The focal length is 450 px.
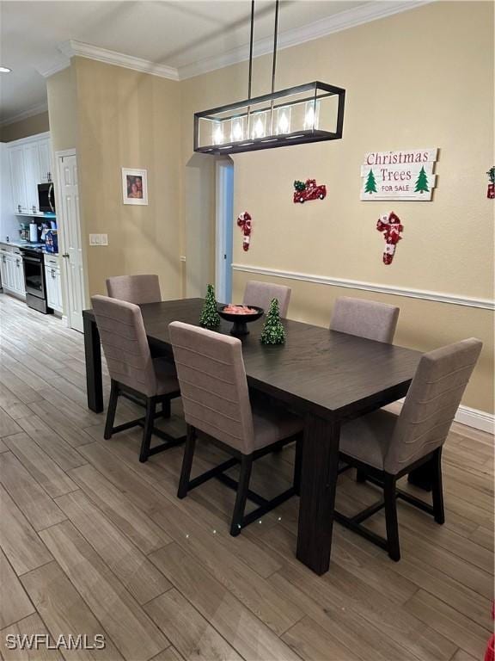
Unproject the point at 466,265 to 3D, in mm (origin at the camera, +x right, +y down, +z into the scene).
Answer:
(1512, -449, 3127)

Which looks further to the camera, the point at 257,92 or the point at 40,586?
the point at 257,92

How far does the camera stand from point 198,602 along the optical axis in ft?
5.83

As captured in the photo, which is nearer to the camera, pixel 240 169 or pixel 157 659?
pixel 157 659

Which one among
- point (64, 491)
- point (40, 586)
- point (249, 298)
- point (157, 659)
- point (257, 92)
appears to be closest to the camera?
point (157, 659)

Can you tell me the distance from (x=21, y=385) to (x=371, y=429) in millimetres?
3001

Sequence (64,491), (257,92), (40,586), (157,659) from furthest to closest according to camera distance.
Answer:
(257,92), (64,491), (40,586), (157,659)

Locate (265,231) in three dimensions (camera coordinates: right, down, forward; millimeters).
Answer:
(176, -992, 4520)

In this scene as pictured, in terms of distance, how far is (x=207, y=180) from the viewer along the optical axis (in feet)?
18.0

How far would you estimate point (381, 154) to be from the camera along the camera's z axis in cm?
346

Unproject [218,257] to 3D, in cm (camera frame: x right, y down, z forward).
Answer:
(-37, -93, 578)

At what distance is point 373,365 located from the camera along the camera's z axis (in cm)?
224

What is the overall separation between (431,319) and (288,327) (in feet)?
3.92

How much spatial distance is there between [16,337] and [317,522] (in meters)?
4.42

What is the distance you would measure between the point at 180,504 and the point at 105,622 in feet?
2.36

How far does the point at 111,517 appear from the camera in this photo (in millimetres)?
2234

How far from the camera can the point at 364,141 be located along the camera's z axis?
3.57m

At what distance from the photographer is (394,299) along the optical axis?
3561mm

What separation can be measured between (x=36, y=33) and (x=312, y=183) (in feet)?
9.23

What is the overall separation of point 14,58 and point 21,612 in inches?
203

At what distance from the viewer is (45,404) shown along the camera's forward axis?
3.47 meters

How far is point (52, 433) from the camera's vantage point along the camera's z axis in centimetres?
304

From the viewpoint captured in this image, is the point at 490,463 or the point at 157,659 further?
the point at 490,463
